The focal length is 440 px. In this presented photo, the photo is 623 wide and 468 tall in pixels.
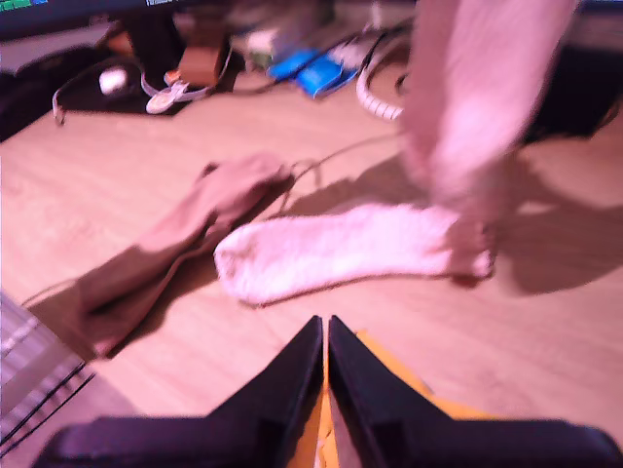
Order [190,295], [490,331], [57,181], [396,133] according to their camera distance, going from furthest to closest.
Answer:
[57,181], [396,133], [190,295], [490,331]

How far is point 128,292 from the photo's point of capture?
42.1 centimetres

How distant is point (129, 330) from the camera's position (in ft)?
1.283

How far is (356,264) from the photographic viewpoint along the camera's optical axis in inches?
14.18

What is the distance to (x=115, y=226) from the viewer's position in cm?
50.5

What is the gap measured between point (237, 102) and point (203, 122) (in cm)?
6.0

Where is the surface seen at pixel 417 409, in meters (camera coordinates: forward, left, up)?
(0.080, -0.018, -0.032)

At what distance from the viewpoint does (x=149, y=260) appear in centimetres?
42.7

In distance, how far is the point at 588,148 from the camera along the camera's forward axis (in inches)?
17.00

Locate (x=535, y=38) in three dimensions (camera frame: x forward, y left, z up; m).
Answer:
(0.208, -0.102, 0.093)

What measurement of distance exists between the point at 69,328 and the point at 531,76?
1.385 ft

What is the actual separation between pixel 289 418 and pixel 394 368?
225 mm

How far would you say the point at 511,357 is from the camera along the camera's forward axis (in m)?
0.303

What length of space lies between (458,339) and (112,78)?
68.9 cm

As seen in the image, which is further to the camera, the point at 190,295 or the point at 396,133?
the point at 396,133

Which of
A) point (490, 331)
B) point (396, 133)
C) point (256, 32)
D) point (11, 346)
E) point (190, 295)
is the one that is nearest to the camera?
point (490, 331)

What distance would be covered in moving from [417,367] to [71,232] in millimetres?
422

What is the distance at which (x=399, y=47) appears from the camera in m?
0.665

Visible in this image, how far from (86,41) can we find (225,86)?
0.369 m

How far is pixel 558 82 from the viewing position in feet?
1.631

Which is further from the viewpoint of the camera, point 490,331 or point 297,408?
point 490,331

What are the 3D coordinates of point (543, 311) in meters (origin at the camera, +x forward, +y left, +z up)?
(0.322, -0.164, -0.055)

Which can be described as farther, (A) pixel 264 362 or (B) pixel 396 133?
(B) pixel 396 133
